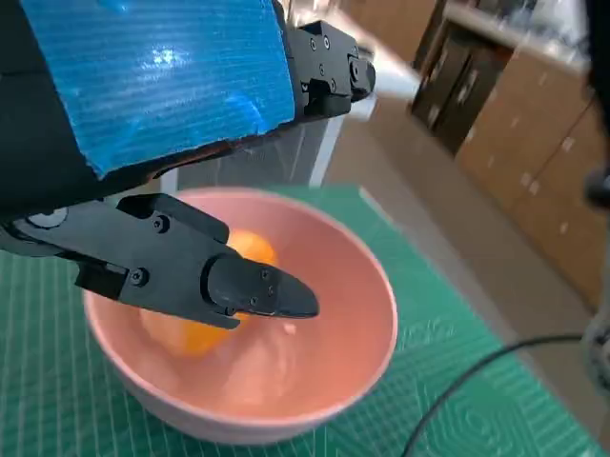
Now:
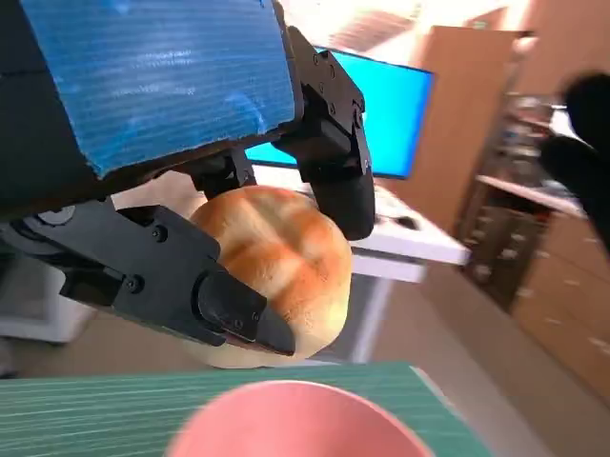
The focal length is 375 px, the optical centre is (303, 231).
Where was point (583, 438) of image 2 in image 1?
[493, 256]
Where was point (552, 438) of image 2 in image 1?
[469, 257]
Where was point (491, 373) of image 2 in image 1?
[428, 208]
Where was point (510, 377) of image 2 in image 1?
[444, 211]
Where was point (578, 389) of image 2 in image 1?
[498, 220]
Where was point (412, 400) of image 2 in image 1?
[355, 215]
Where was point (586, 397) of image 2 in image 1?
[503, 225]
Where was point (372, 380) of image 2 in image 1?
[317, 198]
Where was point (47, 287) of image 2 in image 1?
out of view
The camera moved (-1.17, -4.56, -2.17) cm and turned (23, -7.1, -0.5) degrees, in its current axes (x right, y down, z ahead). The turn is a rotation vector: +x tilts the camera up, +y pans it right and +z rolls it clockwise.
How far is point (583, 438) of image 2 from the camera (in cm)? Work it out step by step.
Match in image 1: (493, 256)
Lens distortion: small
Without the rotation = (493, 256) rotated by (-23, 7.1, 0.5) degrees = (584, 433)
Disparity in y = 433 - 438 = -5 px, too small to triangulate
Depth: about 168.4 cm
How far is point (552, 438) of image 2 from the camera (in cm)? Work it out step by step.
Match in image 1: (469, 257)
Lens distortion: small
Without the rotation = (469, 257) rotated by (-23, 7.1, 0.5) degrees = (553, 432)
Disparity in y = 432 - 438 = -6 px, too small to triangulate
Depth: about 163.3 cm
